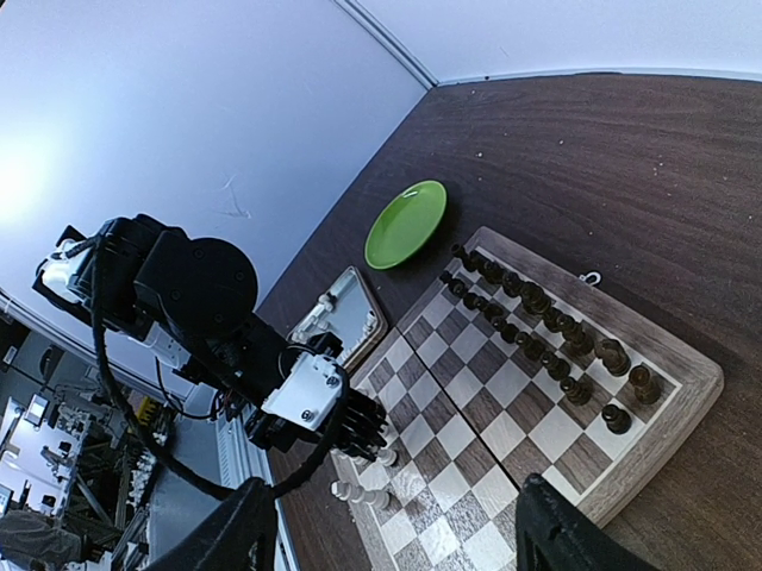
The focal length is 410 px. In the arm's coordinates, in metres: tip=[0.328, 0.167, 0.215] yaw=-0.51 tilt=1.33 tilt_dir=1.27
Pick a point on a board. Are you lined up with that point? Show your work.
Board: pixel (480, 419)
Going straight down, the gripper lands at: (605, 543)
Error right in the image ≈ -0.064 m
Error up in the image ≈ 0.116 m
Image right, in the arm's axes = (cos(yaw), sin(yaw)) = (cos(-0.51), sin(-0.51)) = (0.873, -0.488)
Image up, in the arm's axes = (-sin(yaw), cos(yaw)) = (0.488, 0.873)
Move = error right × image right + error up × image up = -0.064 × (0.873, -0.488) + 0.116 × (0.488, 0.873) = (0.001, 0.133) m
Target = tip + move = (0.328, 0.167) + (0.001, 0.133) = (0.329, 0.300) m
Distance to move = √(0.001² + 0.133²) = 0.133 m
Lined up (within 0.02 m)? 0.133 ≥ 0.02, so no
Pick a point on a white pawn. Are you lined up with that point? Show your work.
White pawn: pixel (348, 493)
Going straight down, the gripper lands at: (605, 543)
Error right in the image ≈ -0.167 m
Error up in the image ≈ 0.071 m
Image right, in the arm's axes = (cos(yaw), sin(yaw)) = (cos(-0.51), sin(-0.51)) = (0.873, -0.488)
Image up, in the arm's axes = (-sin(yaw), cos(yaw)) = (0.488, 0.873)
Move = error right × image right + error up × image up = -0.167 × (0.873, -0.488) + 0.071 × (0.488, 0.873) = (-0.111, 0.143) m
Target = tip + move = (0.328, 0.167) + (-0.111, 0.143) = (0.217, 0.310) m
Distance to move = √((-0.111)² + 0.143²) = 0.181 m
Lined up (within 0.02 m)? 0.181 ≥ 0.02, so no
